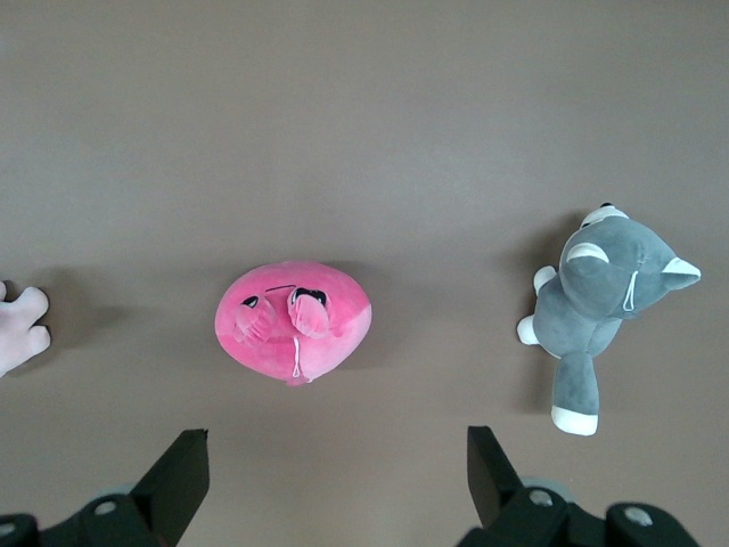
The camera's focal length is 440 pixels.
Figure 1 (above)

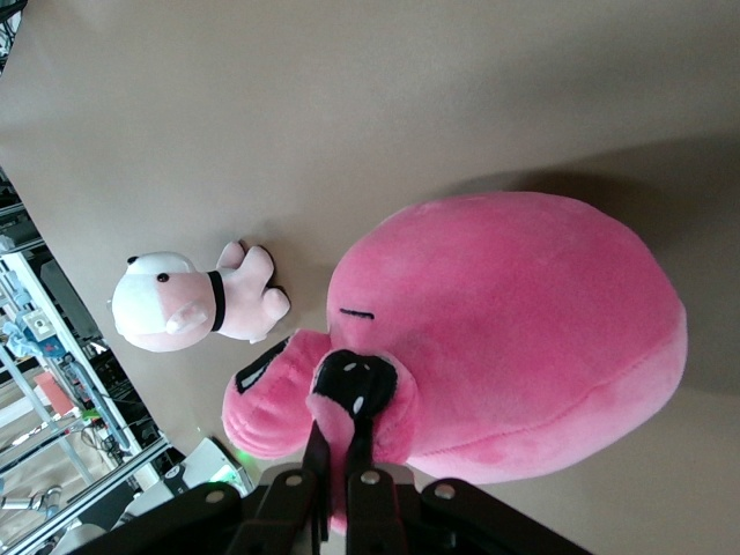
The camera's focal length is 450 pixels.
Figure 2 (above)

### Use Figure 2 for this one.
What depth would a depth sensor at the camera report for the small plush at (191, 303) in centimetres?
47.1 centimetres.

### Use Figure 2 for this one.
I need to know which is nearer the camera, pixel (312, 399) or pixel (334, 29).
Pixel (312, 399), it seems.

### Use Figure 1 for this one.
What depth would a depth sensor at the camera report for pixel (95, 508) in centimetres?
Roughly 10.2 centimetres.

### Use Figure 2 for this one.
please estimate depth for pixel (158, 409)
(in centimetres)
154.0 centimetres, roughly.

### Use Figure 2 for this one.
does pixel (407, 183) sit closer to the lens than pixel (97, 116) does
yes

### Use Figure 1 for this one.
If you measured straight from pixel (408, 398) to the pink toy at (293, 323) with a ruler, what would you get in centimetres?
27.3 centimetres

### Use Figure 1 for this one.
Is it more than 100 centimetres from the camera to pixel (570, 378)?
no

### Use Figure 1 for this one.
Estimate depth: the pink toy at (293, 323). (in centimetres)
Looks like 44.2 centimetres.

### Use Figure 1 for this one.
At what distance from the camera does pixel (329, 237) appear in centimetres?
The camera is 61.0 centimetres from pixel (329, 237).

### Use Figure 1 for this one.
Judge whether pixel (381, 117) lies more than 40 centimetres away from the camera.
yes

